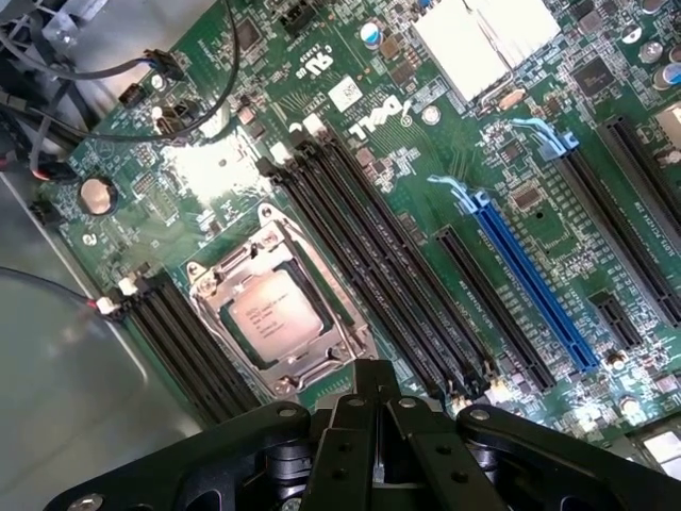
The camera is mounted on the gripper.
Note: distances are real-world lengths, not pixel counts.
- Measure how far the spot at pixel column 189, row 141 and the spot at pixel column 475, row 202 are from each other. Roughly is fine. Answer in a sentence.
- The spot at pixel column 189, row 141 and the spot at pixel column 475, row 202 sit about 0.15 meters from each other.
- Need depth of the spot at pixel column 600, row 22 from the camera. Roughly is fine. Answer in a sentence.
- From where the picture was taken, the spot at pixel column 600, row 22 is about 0.17 meters away.
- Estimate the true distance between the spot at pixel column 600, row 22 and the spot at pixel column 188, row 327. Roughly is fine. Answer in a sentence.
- The Euclidean distance from the spot at pixel column 600, row 22 to the spot at pixel column 188, row 327 measures 0.25 meters.
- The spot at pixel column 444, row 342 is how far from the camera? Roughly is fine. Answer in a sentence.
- The spot at pixel column 444, row 342 has a depth from the camera of 0.21 meters.
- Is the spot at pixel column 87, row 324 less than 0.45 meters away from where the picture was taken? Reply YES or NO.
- YES
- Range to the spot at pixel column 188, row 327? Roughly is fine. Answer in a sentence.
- Looking through the camera, the spot at pixel column 188, row 327 is about 0.24 meters away.
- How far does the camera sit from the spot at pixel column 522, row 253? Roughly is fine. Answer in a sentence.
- The camera is separated from the spot at pixel column 522, row 253 by 0.19 meters.
